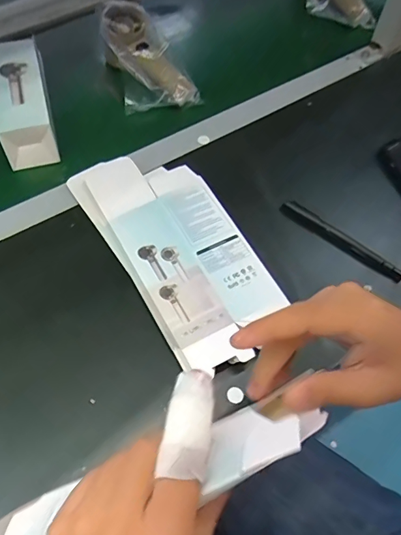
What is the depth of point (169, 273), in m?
0.443
